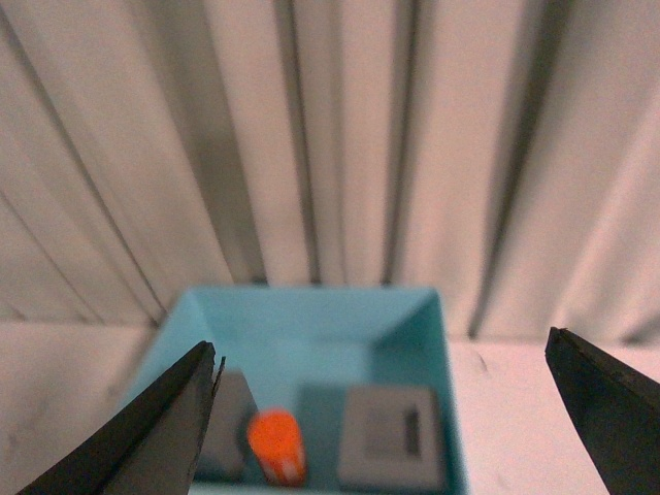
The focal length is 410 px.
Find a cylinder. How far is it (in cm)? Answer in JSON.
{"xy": [277, 447], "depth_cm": 34.6}
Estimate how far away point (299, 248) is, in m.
0.47
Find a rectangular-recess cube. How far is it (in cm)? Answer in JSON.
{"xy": [392, 436], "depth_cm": 35.4}
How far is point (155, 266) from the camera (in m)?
0.51
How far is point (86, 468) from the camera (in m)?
0.06
